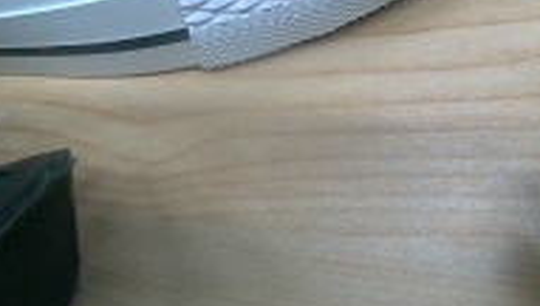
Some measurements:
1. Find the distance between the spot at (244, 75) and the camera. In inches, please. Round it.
Approximately 5 in.
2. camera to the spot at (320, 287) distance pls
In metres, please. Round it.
Approximately 0.10 m.
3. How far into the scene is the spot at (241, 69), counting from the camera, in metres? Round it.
Approximately 0.12 m.
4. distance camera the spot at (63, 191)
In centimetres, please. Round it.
Approximately 8 cm.
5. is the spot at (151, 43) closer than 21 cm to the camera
Yes.
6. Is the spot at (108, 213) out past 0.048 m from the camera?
Yes.
